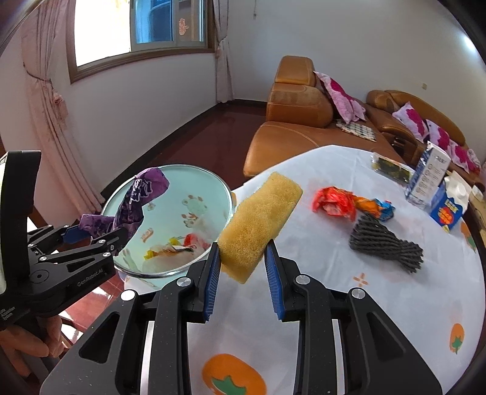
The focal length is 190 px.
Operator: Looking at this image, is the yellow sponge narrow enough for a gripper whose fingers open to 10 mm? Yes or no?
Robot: no
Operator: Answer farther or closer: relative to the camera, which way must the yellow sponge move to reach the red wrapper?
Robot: farther
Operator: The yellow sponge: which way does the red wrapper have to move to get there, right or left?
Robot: left
